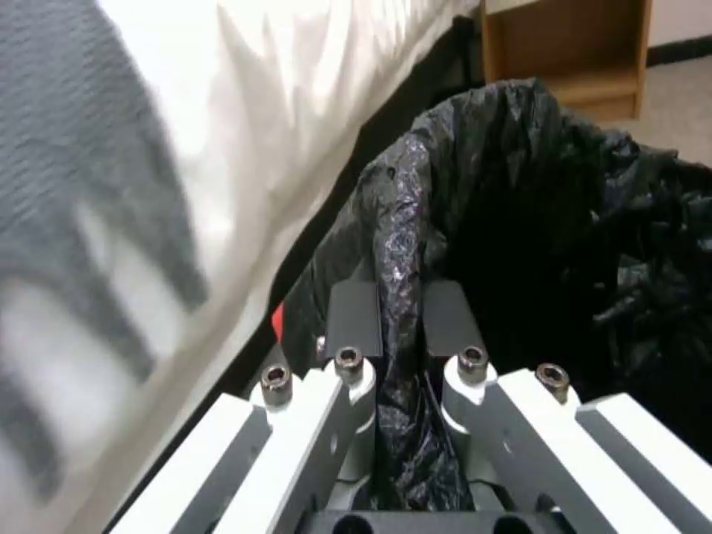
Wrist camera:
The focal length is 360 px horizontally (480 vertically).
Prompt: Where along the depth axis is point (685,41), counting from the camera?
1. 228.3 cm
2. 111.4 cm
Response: 2. 111.4 cm

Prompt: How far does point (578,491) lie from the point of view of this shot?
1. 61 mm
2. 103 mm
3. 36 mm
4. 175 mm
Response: 1. 61 mm

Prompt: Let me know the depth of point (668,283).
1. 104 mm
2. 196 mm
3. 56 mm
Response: 2. 196 mm

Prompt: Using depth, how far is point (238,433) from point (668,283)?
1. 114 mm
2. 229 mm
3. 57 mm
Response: 2. 229 mm

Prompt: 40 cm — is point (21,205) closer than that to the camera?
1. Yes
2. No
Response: 1. Yes

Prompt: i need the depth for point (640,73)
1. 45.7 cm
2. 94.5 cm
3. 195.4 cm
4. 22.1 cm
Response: 2. 94.5 cm

